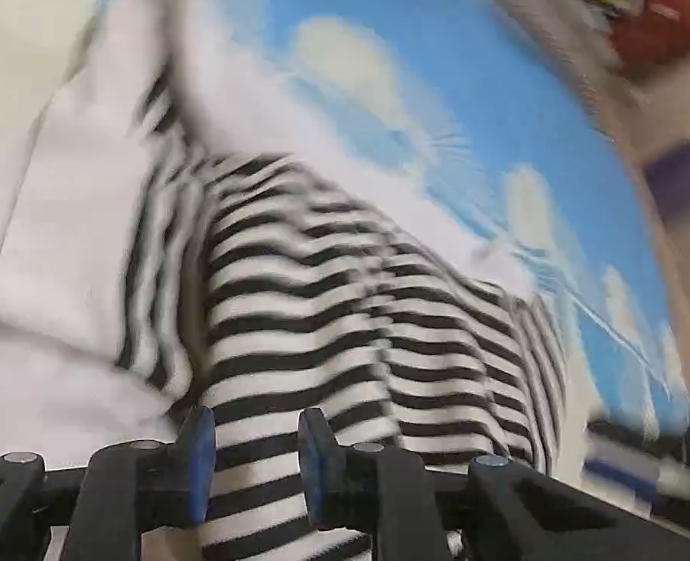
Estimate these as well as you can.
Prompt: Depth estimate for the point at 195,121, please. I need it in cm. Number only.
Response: 27.3

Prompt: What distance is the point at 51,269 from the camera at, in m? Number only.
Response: 0.187

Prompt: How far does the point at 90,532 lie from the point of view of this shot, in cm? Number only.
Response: 6.7

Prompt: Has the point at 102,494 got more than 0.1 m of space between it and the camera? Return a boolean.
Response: False

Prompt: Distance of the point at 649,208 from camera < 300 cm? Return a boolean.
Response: True

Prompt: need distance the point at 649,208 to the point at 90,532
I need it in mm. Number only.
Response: 1496

